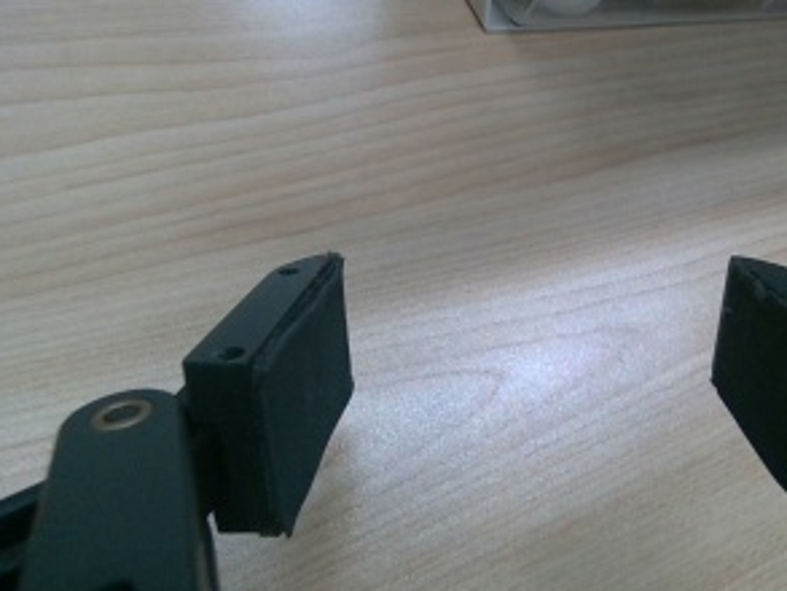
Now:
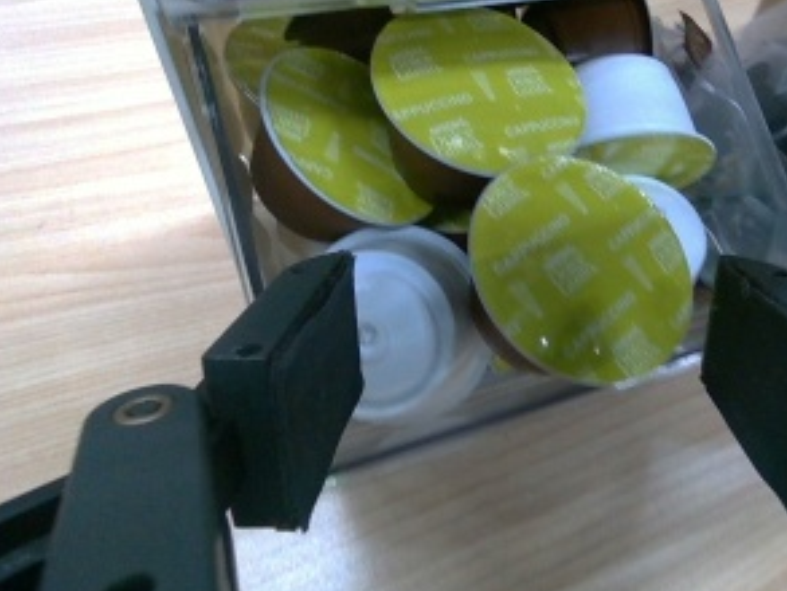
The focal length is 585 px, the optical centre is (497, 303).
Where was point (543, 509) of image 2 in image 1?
[688, 97]
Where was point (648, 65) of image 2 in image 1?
out of view
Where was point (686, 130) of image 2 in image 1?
out of view
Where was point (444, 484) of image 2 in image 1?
[607, 71]
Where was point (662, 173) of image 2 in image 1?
out of view
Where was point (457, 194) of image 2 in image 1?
out of view
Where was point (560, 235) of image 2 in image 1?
out of view
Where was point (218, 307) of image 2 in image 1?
out of view
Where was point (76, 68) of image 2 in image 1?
out of view
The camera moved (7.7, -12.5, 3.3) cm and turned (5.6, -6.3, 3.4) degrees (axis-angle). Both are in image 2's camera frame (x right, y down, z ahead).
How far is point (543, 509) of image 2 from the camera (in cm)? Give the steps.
In image 1: (688, 97)
Lens distortion: small
With the camera's turn undone = (688, 97) rotated by (-5.6, 6.3, -3.4) degrees = (744, 139)
Disparity in y = 139 − 509 = -370 px
Pixels from centre = 139 − 303 = -164 px
Depth = (focal length × move down − pixels from centre × move ahead) ÷ disparity = (585 × (-12.5) − (-164) × 3.3) ÷ (-370) = (-7312.5 − (-541.2)) ÷ (-370) = -6771.3 ÷ (-370) = 18.3 cm
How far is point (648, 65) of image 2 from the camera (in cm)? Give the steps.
In image 1: out of view, so can't triangulate
Depth ≈ 15.6 cm
